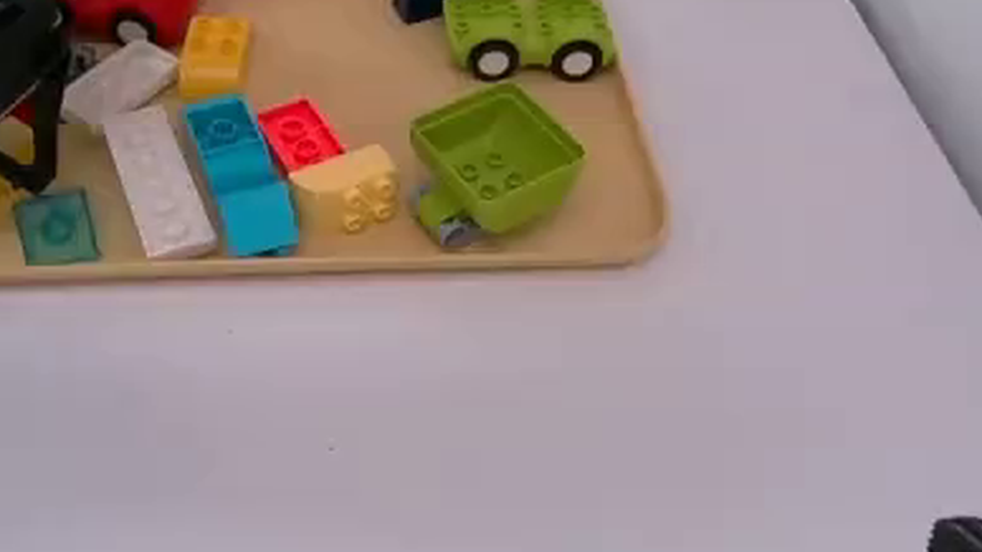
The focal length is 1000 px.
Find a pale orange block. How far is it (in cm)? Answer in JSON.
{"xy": [345, 188], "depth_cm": 45.8}
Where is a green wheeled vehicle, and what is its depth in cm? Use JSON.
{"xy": [535, 26], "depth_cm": 56.7}
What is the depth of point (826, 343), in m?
0.47
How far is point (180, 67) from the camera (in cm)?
52.9
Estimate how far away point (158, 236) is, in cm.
45.5
